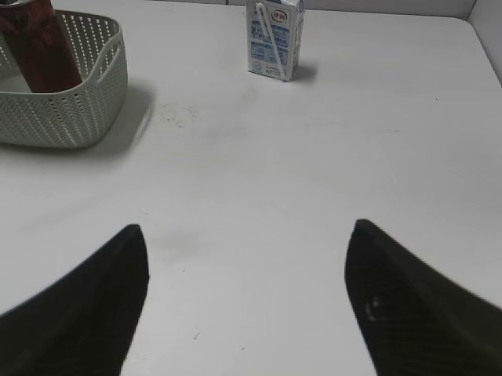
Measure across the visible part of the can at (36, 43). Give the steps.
Real size ≈ 5.3 cm
Opposite edges: (12, 54), (63, 32)
Size in pixels = √((63 - 12)² + (54 - 32)²) = 56 px
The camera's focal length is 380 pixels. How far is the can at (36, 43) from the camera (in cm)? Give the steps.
Depth = focal length · real size / size in pixels = 380 · 5.3 / 56 = 36.0 cm
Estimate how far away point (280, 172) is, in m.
0.41
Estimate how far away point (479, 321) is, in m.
0.07
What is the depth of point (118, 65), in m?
0.40
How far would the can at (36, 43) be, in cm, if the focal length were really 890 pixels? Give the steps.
Depth = focal length · real size / size in pixels = 890 · 5.3 / 56 = 84.2 cm
